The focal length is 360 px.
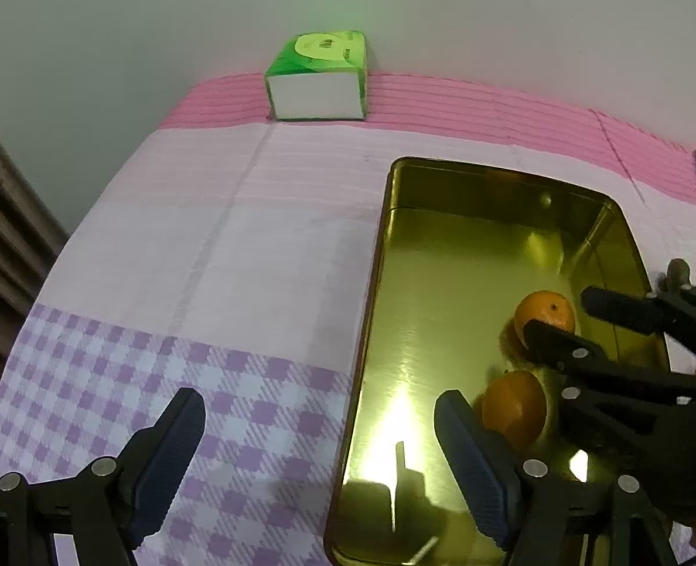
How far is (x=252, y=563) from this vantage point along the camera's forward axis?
138 millimetres

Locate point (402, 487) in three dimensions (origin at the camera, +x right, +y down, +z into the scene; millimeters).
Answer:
(30, 103, 160)

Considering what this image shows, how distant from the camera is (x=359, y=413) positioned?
18.3cm

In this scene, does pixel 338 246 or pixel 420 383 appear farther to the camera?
pixel 338 246

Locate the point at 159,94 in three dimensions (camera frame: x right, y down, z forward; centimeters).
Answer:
(-29.6, -30.8, 46.5)

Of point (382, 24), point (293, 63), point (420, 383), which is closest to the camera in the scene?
point (420, 383)

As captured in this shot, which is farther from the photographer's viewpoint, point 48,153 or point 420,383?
point 48,153

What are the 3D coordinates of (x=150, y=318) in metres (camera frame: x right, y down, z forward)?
(-0.134, 0.024, 0.220)

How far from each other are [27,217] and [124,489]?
1045mm

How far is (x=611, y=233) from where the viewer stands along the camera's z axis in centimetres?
21.3

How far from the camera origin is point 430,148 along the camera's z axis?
0.315 meters

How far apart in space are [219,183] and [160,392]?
188 mm

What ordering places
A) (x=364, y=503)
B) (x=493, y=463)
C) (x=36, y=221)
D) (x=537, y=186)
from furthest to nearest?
(x=36, y=221) → (x=537, y=186) → (x=364, y=503) → (x=493, y=463)

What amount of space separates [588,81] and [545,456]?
45.5 cm

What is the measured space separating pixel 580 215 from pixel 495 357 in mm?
134

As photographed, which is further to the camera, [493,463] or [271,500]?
[271,500]

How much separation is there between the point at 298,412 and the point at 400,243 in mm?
131

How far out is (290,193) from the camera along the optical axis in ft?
0.926

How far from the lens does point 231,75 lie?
437mm

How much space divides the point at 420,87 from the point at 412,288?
292mm

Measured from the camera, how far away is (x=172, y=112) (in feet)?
1.287

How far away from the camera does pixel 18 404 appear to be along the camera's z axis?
179 mm

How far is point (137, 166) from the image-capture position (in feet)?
1.073
